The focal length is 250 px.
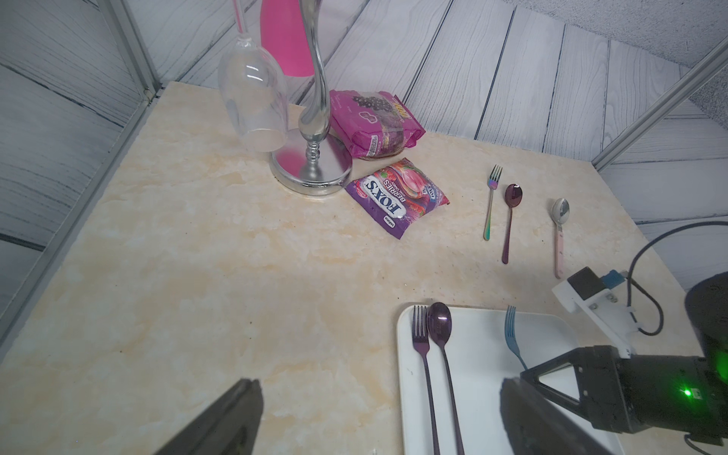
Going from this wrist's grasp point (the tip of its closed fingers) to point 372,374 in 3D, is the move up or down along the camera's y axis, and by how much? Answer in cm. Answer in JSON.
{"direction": "down", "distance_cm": 10.7}

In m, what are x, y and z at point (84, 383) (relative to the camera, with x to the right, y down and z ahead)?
(-0.272, 0.132, 0.242)

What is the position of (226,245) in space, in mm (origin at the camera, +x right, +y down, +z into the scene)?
(-194, 12, 345)

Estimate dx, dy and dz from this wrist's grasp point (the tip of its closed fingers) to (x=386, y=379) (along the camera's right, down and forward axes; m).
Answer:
(0.021, 0.113, 0.214)

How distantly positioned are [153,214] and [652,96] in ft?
3.797

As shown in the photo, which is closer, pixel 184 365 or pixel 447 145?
pixel 184 365

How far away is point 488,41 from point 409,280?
520 mm

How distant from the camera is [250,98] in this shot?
271 mm

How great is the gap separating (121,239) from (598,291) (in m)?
0.562

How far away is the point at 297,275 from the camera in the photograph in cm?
34.8

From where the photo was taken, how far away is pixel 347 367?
30.5cm

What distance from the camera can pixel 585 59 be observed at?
60.1 cm

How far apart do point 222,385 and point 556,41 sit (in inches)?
33.42

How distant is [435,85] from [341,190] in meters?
0.352

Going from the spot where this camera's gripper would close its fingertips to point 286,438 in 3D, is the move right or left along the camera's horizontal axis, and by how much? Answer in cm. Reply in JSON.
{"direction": "left", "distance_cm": 8.5}

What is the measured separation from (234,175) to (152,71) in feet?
0.958

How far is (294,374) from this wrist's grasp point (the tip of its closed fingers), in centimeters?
23.2

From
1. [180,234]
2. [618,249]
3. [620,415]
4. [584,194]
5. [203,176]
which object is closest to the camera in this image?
[620,415]

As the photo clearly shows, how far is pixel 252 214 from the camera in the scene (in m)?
0.377

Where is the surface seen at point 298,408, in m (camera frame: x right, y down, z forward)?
(-0.076, 0.174, 0.273)

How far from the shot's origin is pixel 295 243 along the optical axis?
1.218 feet

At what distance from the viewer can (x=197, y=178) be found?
387 millimetres

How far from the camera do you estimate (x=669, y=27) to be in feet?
1.824

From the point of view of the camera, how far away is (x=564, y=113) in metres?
0.686

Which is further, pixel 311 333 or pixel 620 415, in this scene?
pixel 311 333

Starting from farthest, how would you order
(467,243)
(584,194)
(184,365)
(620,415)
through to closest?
(584,194) → (467,243) → (184,365) → (620,415)

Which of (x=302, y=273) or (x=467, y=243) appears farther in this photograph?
(x=467, y=243)
